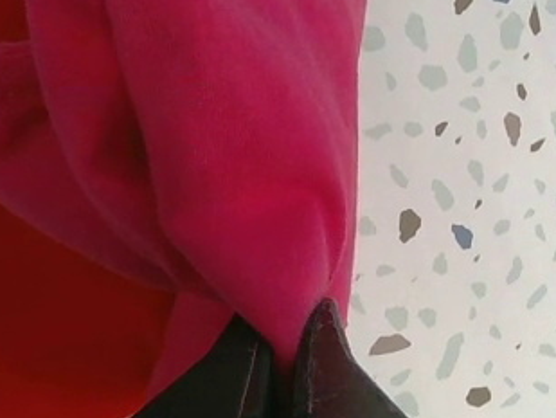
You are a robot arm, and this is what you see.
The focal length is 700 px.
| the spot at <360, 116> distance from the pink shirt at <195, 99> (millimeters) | 274 |
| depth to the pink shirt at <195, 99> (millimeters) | 118 |
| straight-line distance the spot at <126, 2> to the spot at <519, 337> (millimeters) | 396 |
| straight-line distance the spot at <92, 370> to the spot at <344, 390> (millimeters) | 239 |
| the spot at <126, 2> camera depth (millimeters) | 118 |
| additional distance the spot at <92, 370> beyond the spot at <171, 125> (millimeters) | 193 |
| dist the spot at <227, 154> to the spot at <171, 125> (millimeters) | 10 |
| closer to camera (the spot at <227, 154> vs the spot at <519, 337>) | spot at <227, 154> |
